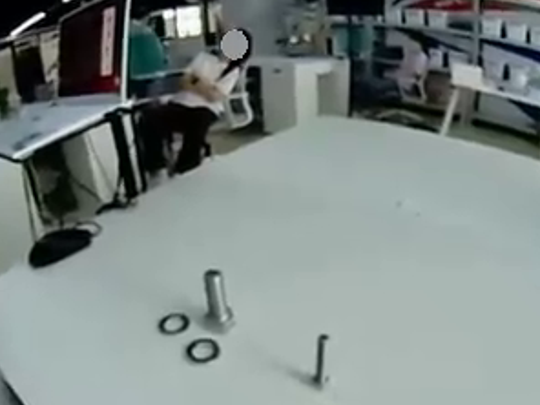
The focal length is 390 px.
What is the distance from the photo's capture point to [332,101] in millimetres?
3900

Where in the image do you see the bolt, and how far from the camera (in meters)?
(320,360), 0.296 meters

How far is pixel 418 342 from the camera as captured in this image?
0.352m

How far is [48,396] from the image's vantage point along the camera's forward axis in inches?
11.59

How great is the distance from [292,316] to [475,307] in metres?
0.215

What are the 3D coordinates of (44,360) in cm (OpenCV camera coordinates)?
(-24.2, 16.2, 33.9)

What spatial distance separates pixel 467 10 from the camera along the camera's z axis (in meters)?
4.106

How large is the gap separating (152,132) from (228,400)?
8.223 feet

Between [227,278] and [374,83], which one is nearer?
[227,278]

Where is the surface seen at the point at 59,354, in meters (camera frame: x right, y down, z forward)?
(-0.227, 0.157, 0.348)

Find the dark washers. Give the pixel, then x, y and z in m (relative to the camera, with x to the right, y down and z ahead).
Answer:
[203,351], at (-0.064, 0.144, 0.354)

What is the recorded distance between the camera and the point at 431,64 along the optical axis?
4553 mm

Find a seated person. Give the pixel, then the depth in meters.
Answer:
[208,81], 2.681 meters

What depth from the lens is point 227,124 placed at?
2.945 m

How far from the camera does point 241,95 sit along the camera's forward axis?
113.15 inches

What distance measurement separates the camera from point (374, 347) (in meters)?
0.350

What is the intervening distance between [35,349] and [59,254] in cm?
20.1

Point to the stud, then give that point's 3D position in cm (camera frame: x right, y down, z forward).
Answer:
[218,296], at (-5.1, 9.2, 37.0)

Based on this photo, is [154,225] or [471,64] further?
[471,64]

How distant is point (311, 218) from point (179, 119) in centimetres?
217.8

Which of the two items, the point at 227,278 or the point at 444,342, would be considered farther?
the point at 227,278
